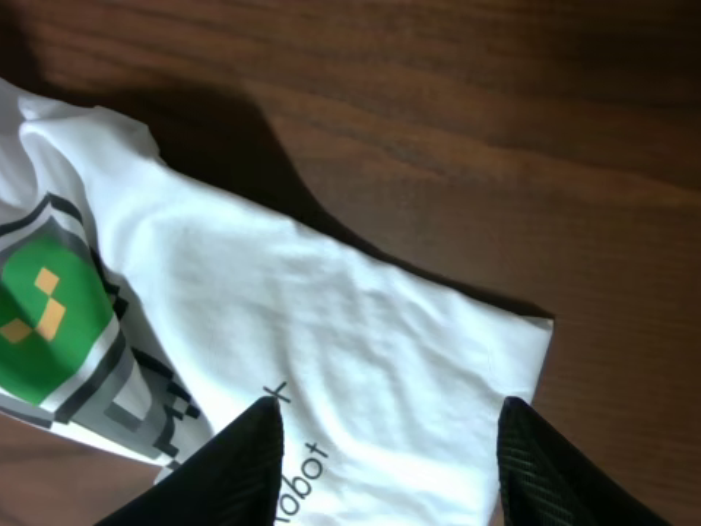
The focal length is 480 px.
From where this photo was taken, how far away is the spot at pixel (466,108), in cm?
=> Maybe 22.2 centimeters.
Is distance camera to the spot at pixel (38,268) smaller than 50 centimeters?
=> Yes
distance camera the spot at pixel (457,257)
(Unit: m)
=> Estimated at 0.232 meters.
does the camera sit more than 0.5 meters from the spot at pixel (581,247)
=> No
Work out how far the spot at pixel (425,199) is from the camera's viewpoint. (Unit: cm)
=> Roughly 23.2 centimeters.
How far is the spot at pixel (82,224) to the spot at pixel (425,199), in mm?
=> I'd say 160 millimeters.
